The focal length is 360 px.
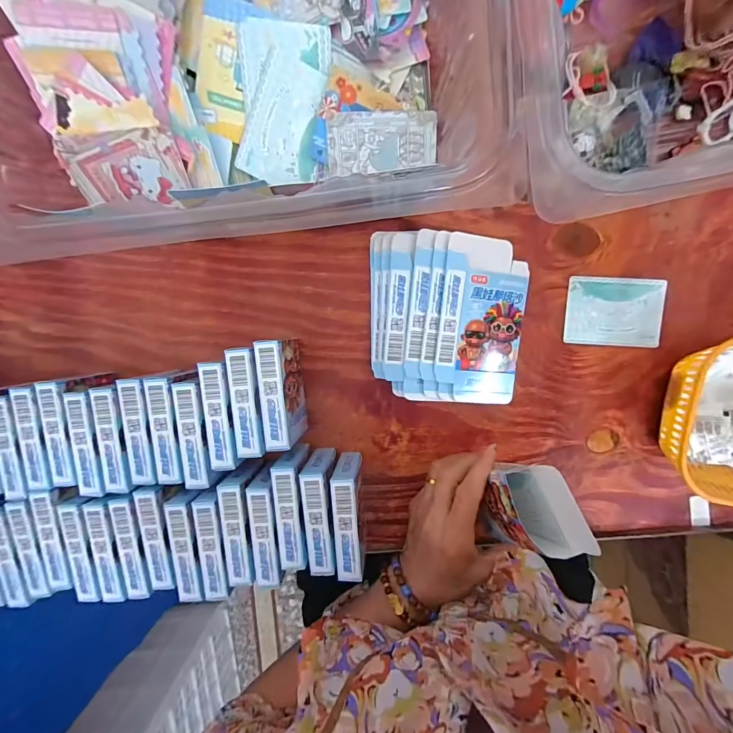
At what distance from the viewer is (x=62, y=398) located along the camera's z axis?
0.31 m

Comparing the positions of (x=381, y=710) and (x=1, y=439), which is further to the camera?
(x=1, y=439)

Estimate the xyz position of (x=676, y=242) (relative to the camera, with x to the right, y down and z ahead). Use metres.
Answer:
(0.281, -0.112, 0.329)

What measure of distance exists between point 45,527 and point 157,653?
2.806 ft

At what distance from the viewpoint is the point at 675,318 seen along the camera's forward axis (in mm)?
336

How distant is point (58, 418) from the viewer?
313mm

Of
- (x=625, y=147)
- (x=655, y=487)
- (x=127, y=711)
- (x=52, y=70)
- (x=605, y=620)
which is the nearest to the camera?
(x=605, y=620)

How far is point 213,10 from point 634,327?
1.386 ft

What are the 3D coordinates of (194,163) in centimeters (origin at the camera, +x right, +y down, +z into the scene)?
(-12.9, -15.2, 27.2)

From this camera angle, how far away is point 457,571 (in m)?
0.30

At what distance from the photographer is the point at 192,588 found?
321 mm

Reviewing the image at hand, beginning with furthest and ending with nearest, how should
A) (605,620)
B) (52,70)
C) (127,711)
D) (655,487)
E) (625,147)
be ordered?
(127,711)
(655,487)
(625,147)
(52,70)
(605,620)

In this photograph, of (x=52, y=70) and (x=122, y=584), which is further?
(x=122, y=584)

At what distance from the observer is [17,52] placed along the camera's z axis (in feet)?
0.79

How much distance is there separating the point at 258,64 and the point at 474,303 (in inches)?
9.78

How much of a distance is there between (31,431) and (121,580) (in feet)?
0.50

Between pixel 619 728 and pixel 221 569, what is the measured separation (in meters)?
0.28

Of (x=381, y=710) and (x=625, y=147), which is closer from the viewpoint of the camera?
(x=381, y=710)

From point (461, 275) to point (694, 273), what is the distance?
21.4 cm

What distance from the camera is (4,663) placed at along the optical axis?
1.946ft

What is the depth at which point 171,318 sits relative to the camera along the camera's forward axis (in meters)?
0.37

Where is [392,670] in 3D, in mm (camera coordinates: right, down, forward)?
(16, 193, 231)

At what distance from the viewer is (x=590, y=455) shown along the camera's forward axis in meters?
0.35
